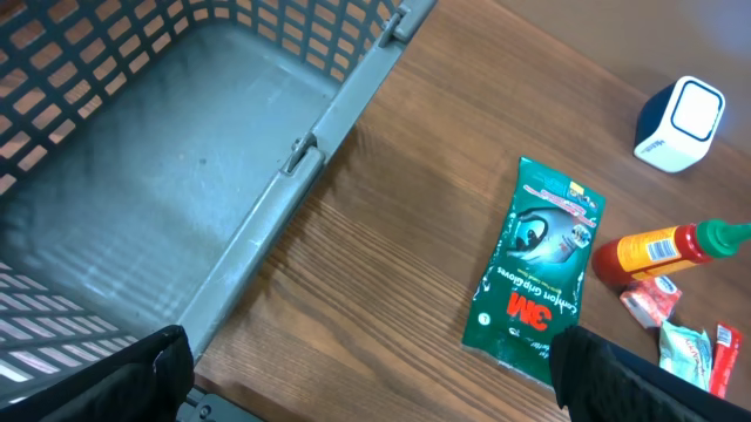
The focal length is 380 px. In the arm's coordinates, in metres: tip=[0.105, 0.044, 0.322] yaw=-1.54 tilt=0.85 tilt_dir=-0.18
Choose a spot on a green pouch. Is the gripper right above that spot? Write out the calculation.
Green pouch: at (528, 294)
Where the gripper would land: (299, 354)
Gap right in the picture ≈ 0.272 m
Gap up in the picture ≈ 0.073 m
Picture right, in the arm's axes = (cos(yaw), sin(yaw)) = (cos(-1.54), sin(-1.54)) = (0.031, -1.000)
Picture up, in the arm's axes = (-sin(yaw), cos(yaw)) = (1.000, 0.031)
Move = gap right × picture right + gap up × picture up = 0.272 × (0.031, -1.000) + 0.073 × (1.000, 0.031) = (0.081, -0.270) m
Target = tip + move = (0.105, 0.044) + (0.081, -0.270) = (0.186, -0.226) m
Length of the move = √(0.081² + (-0.270)²) = 0.282 m
Lined up (within 0.02 m)? 0.282 ≥ 0.02, so no
